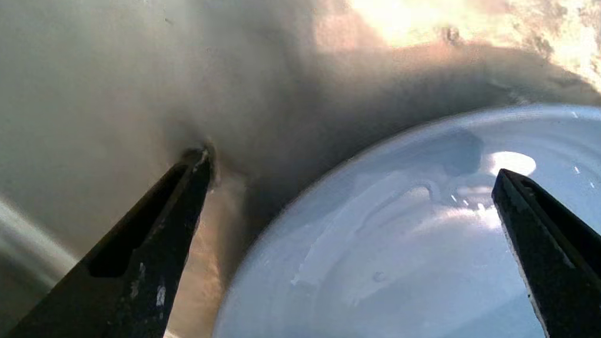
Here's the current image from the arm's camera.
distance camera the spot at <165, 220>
8.9 cm

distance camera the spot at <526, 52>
11.8 cm

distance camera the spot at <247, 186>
13.0 cm

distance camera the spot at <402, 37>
11.4 cm

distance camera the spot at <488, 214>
13.9 cm

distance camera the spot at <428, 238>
14.0 cm

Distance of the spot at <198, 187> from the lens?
11.2 cm

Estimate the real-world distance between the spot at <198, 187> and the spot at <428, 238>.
8.5 cm

